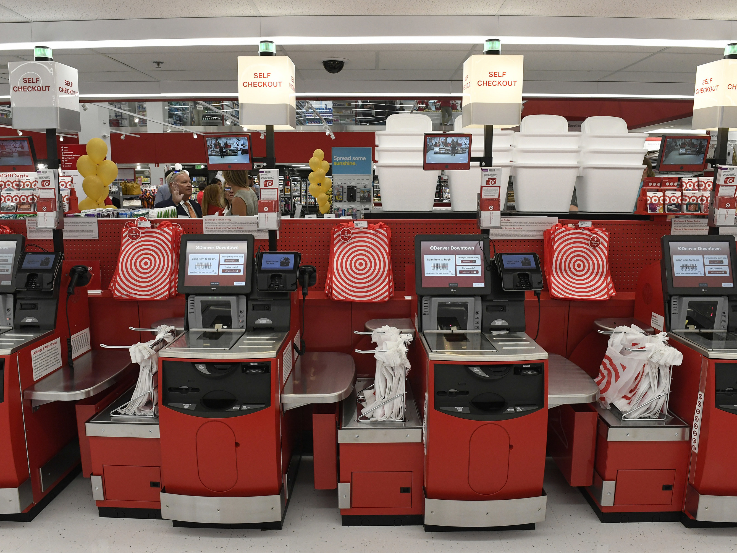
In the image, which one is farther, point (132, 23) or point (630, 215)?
point (132, 23)

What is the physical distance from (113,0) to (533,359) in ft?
13.8

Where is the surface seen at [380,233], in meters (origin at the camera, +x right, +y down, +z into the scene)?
(0.08, -0.28, 3.29)

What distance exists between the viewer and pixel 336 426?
2723mm

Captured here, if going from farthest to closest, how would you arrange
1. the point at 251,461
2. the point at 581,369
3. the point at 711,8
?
the point at 711,8
the point at 581,369
the point at 251,461

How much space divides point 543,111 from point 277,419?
7396 millimetres

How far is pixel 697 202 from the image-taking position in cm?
329

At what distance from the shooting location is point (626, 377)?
2705mm

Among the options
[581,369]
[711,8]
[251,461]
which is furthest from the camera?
[711,8]

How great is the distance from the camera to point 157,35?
16.0ft

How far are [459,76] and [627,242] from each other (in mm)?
4368

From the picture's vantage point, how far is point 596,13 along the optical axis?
4511mm

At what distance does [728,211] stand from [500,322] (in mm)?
1675

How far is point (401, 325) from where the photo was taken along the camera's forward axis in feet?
10.4

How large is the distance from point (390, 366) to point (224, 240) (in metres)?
1.20

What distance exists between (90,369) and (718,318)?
146 inches

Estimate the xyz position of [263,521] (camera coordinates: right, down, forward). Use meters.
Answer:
(-0.54, 1.26, 2.58)

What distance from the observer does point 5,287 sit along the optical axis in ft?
9.49

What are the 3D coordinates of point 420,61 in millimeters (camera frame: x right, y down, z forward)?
(638, -2645, 6177)

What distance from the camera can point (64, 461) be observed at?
119 inches

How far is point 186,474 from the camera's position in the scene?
2.54 meters

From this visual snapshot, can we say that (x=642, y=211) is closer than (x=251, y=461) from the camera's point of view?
No
